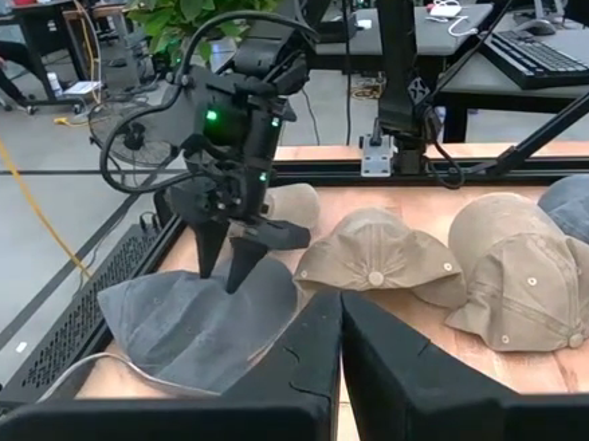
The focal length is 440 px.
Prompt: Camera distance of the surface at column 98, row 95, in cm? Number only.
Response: 425.3

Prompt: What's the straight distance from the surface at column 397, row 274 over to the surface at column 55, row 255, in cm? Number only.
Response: 231.2

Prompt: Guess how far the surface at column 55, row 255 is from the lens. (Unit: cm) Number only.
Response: 230.3

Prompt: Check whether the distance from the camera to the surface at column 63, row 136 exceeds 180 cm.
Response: yes

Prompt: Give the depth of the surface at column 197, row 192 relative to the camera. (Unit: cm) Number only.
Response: 41.8

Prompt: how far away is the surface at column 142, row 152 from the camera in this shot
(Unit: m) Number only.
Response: 2.801

